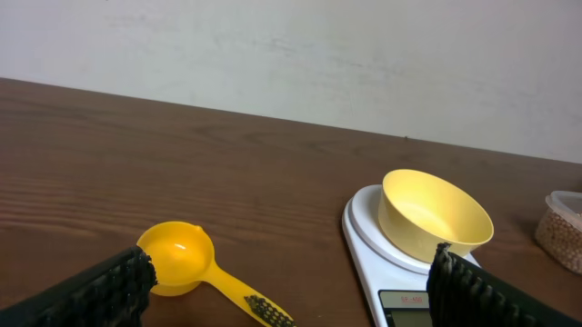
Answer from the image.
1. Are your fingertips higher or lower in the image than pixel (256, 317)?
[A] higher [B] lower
[A]
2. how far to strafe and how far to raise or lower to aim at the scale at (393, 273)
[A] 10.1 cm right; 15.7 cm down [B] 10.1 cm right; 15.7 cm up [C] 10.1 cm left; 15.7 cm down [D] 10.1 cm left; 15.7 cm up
[A]
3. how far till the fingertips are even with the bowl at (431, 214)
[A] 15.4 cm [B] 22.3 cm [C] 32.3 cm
[B]
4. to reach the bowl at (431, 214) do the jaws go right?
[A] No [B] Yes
[B]
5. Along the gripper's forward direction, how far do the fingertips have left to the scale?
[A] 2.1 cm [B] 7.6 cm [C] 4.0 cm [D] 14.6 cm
[D]
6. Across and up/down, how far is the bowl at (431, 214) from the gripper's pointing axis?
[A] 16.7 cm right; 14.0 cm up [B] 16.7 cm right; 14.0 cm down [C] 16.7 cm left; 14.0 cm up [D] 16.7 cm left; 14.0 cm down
[B]
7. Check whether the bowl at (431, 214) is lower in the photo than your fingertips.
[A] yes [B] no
[B]
